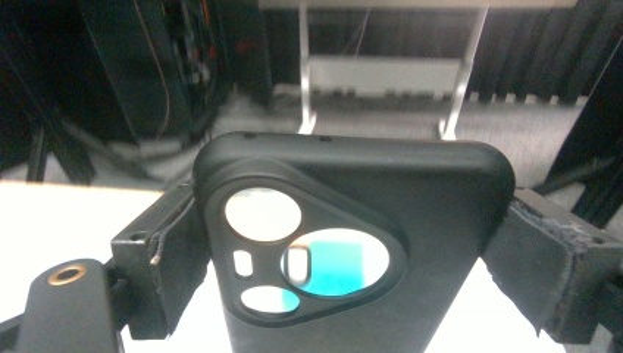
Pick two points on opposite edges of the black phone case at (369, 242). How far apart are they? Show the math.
True size ≈ 7.2 cm
Endpoints: (210, 242), (487, 242)
Size in the image = 487 − 210 = 277 px
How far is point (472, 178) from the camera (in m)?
0.07
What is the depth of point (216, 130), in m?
1.78
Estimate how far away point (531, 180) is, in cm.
140.0
